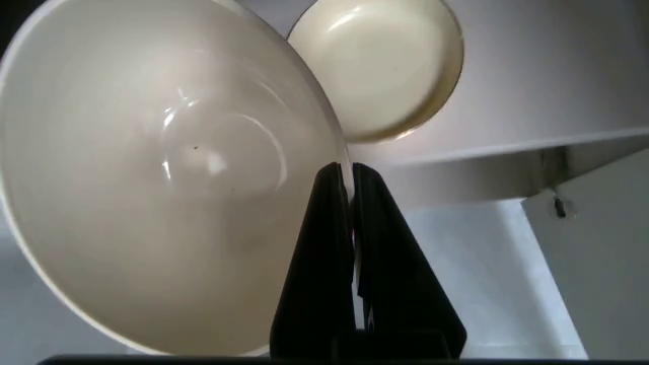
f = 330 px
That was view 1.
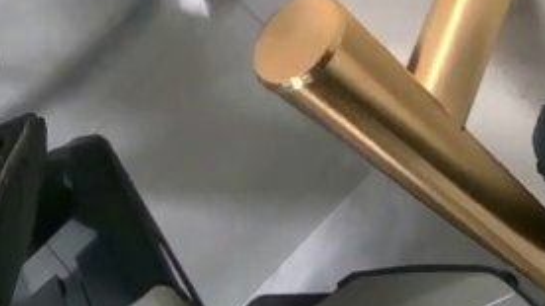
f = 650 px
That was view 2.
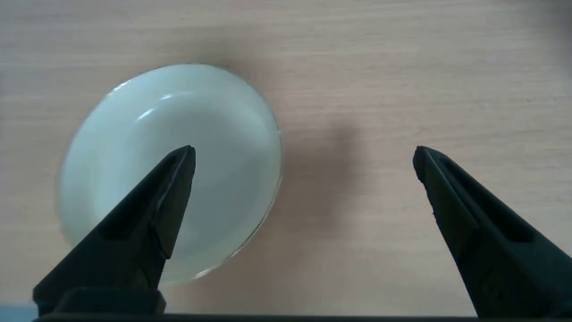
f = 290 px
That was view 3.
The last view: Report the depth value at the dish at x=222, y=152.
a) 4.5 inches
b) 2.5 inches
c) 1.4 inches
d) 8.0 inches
d)
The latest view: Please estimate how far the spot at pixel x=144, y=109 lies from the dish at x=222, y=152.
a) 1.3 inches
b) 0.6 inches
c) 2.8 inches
c)
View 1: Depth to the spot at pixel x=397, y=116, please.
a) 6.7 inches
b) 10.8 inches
b)
